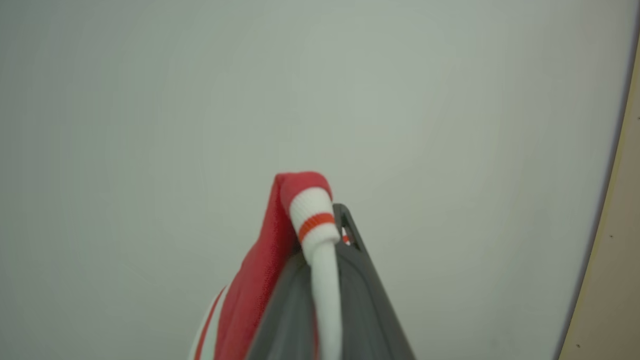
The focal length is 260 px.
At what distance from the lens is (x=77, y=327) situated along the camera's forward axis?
0.42 m

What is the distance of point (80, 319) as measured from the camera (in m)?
0.42

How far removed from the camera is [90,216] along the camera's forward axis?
1.338 feet

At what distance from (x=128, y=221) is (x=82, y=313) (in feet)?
0.58

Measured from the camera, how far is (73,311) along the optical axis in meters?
0.42

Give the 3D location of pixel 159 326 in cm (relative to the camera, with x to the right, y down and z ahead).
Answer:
(-28.8, 26.4, 46.2)

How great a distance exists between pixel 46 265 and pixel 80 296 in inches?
2.90

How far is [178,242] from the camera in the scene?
446 mm

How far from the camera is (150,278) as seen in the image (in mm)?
448

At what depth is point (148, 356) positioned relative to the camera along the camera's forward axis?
1.512 feet

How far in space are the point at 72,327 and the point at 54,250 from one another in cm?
13.6

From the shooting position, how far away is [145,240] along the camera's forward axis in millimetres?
435

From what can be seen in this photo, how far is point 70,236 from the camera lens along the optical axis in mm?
405

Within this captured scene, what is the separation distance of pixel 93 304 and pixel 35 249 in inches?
5.05

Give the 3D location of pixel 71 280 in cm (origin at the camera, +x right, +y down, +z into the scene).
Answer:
(-41.0, 16.6, 41.1)

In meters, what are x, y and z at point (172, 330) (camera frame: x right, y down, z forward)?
(-0.269, 0.275, 0.470)

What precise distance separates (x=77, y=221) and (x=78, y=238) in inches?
1.16

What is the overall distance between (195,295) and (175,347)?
0.11 metres
